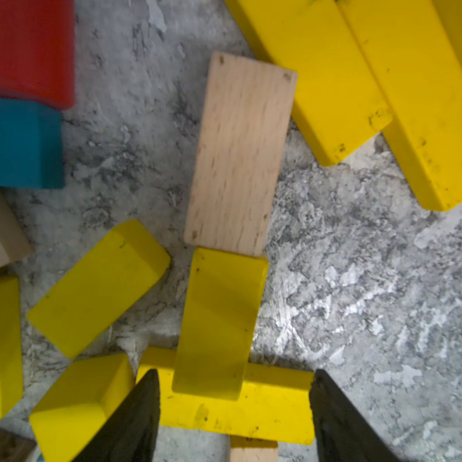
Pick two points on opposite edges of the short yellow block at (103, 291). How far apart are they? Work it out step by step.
True size ≈ 2.4 cm
Edges: (76, 263), (123, 312)
Apparent size = √((123 - 76)² + (312 - 263)²) = 68 px
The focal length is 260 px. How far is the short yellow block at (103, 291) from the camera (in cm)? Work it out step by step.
Depth = focal length × true size / apparent size = 260 × 2.4 / 68 = 9.2 cm
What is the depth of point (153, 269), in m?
0.10
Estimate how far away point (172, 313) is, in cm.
12.7
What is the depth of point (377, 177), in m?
0.12
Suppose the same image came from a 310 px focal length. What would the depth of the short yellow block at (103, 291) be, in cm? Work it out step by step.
Depth = focal length × true size / apparent size = 310 × 2.4 / 68 = 10.9 cm
